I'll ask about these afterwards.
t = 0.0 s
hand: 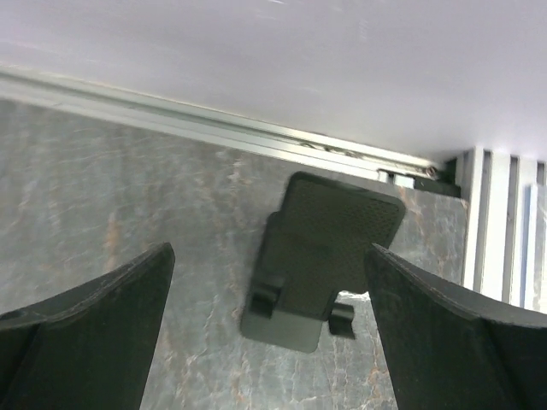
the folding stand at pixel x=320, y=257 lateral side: right
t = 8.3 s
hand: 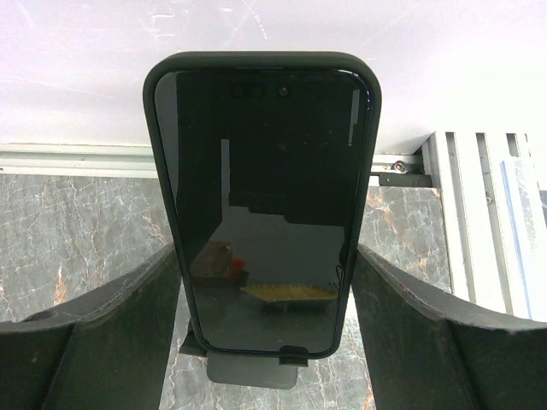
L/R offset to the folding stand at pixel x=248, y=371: left: 16 mm
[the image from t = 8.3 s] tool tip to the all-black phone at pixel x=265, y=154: 56 mm
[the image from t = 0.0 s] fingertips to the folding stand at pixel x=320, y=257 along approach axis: 18 mm
